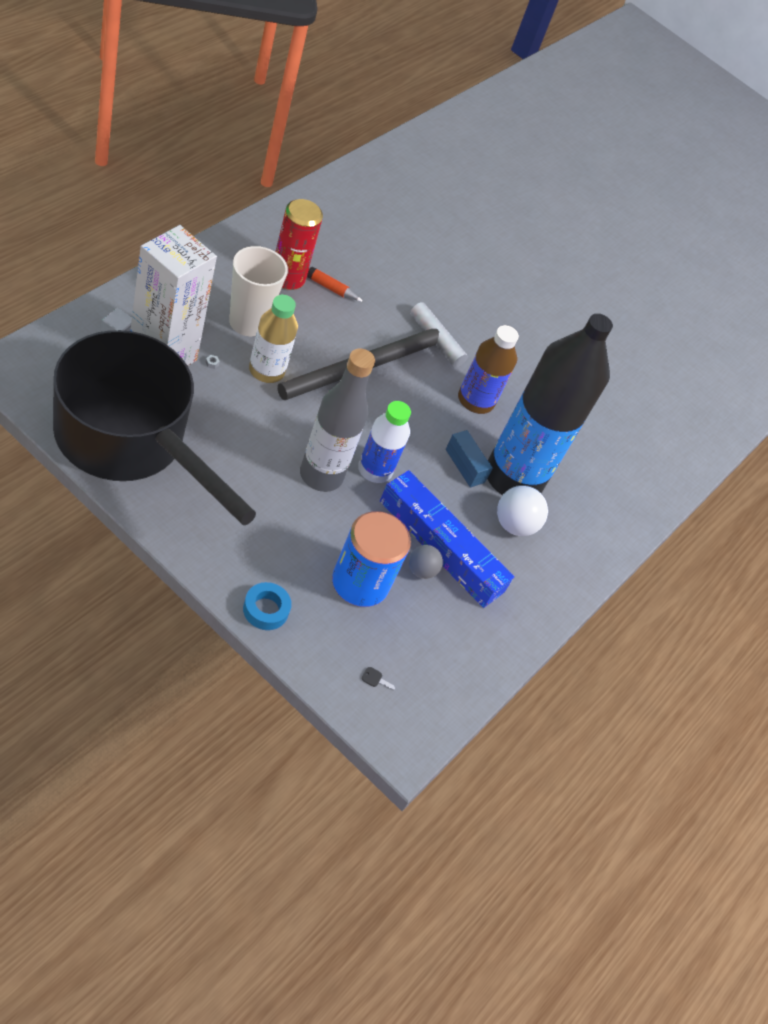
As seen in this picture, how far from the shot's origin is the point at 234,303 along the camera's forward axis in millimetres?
1705

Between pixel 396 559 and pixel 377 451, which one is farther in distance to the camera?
pixel 377 451

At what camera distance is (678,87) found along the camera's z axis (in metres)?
2.39

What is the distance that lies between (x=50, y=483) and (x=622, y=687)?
114.0 centimetres

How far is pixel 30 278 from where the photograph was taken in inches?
101.18

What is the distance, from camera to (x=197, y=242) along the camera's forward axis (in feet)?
5.07

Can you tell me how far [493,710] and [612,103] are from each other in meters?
1.31

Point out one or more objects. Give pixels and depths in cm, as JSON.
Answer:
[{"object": "ball", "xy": [425, 561], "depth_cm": 155.3}, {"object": "block", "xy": [468, 458], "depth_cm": 167.2}]

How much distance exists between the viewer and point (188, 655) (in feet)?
7.12

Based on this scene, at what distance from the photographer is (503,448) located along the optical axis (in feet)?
5.42

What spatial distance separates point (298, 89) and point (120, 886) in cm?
206.8

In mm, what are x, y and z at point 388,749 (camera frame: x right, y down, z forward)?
(5, 275, 1437)

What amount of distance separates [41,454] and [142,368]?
0.571 ft

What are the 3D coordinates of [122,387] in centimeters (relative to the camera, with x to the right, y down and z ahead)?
(-34.5, -16.4, 163.5)

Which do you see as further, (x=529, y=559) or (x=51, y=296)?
(x=51, y=296)

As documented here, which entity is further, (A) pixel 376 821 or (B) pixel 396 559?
(A) pixel 376 821

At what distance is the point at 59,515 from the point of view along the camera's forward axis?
2.27m

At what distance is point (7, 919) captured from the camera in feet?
6.06
